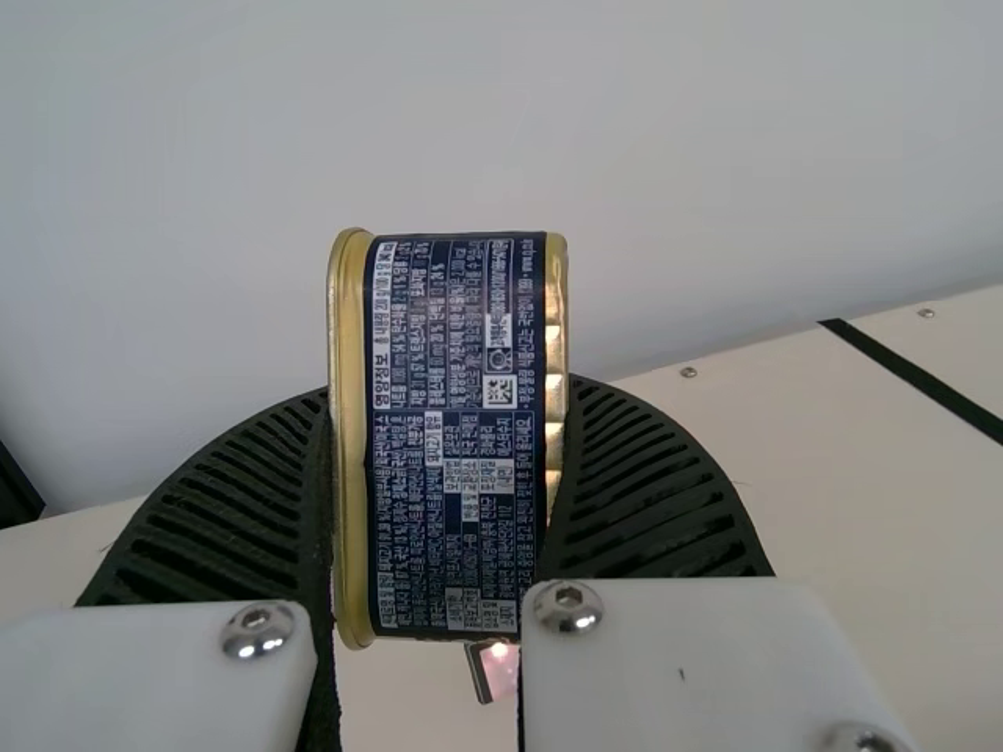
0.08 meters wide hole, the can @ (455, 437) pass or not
yes
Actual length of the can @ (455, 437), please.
Somewhere around 0.077 meters.
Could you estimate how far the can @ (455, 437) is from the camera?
I'd say 0.113 meters.
